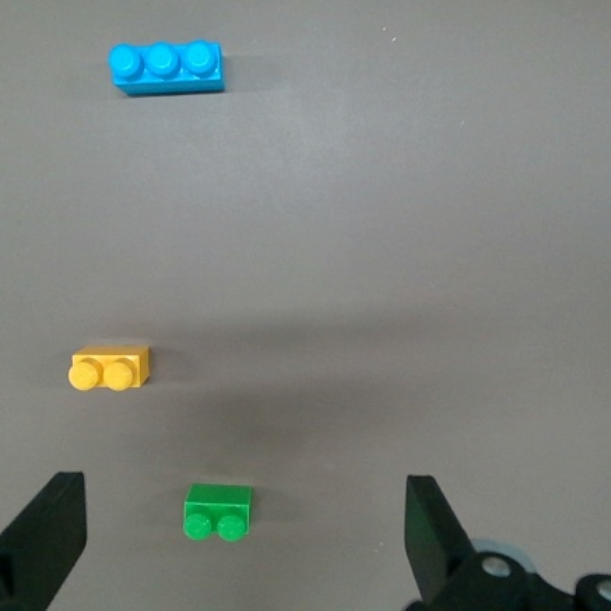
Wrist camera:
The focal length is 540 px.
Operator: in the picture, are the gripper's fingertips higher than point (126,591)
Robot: yes
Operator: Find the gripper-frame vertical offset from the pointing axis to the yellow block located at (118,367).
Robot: down 4.2 cm
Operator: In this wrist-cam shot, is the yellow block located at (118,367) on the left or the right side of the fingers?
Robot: left
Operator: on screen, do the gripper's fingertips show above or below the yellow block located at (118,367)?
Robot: below
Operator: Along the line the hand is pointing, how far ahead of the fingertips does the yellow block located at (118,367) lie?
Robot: 31.6 cm
